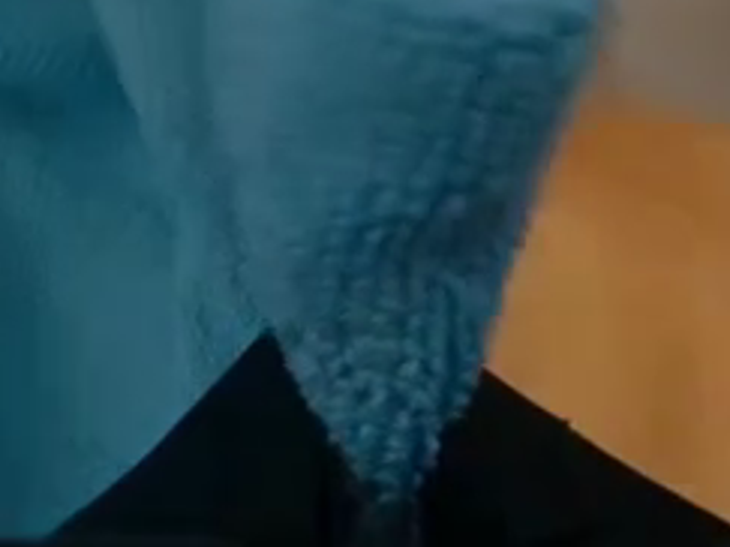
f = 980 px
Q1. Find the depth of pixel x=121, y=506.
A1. The depth of pixel x=121, y=506 is 6.3cm.

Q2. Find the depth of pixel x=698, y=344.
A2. The depth of pixel x=698, y=344 is 18.8cm.

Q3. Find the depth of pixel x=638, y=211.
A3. The depth of pixel x=638, y=211 is 19.5cm.

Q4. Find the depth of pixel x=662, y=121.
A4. The depth of pixel x=662, y=121 is 20.2cm.

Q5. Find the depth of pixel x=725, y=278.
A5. The depth of pixel x=725, y=278 is 19.2cm.

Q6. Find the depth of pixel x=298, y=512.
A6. The depth of pixel x=298, y=512 is 6.4cm.

